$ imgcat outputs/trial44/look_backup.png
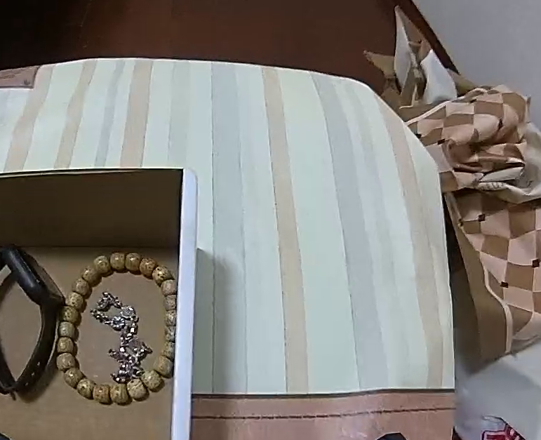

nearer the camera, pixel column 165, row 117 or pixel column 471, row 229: pixel column 165, row 117
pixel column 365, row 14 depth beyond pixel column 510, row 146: 69.0 cm
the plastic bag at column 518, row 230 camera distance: 60.9 cm
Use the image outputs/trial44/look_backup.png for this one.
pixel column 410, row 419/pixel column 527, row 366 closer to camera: pixel column 410, row 419
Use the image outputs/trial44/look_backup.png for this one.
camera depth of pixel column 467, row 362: 60.4 cm
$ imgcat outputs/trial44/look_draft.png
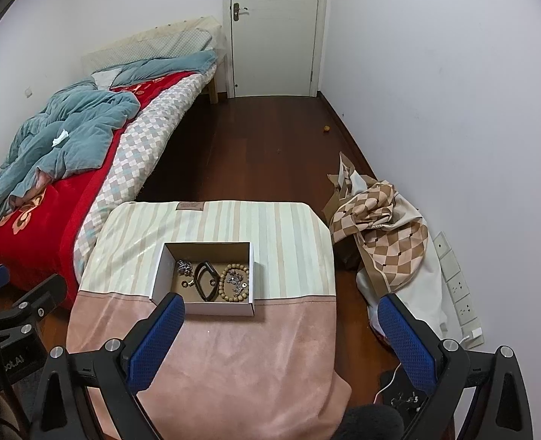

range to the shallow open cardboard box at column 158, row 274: 38.6 cm
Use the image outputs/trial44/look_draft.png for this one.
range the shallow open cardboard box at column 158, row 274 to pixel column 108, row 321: 18.1 cm
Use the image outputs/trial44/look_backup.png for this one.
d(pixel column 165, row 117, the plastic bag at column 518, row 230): 56.6 cm
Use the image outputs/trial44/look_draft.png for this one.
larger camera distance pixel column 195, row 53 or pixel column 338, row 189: pixel column 195, row 53
